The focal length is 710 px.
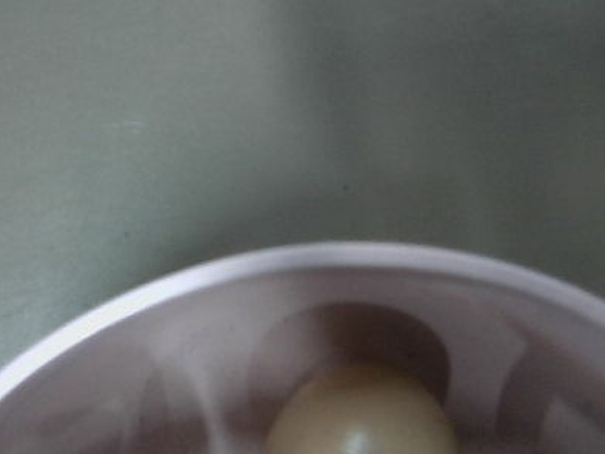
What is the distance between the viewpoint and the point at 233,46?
166mm

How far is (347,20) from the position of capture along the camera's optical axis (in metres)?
0.167

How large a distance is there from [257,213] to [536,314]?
0.069m

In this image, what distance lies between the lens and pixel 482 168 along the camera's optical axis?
170mm

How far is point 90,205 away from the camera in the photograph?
0.539 feet

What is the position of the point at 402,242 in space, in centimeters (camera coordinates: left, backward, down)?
(-2.4, -16.9, 0.4)

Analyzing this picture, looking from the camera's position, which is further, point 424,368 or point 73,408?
point 424,368

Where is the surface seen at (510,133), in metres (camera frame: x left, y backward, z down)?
(-0.049, -0.170, -0.022)

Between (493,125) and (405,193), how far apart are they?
2.6 centimetres

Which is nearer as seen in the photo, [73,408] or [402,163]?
[73,408]

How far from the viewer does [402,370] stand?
152 millimetres

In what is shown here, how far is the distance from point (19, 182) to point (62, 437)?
5.9 centimetres

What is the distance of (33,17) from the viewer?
162 mm

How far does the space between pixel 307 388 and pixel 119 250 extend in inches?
2.15

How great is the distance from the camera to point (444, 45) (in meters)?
0.169

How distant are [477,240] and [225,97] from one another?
0.068 metres

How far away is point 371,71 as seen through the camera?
0.168 m

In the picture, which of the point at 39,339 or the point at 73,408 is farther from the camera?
the point at 39,339

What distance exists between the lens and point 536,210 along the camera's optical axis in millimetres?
171

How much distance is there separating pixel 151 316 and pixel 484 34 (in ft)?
0.332

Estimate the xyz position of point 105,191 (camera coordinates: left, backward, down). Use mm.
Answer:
(46, -164, -8)
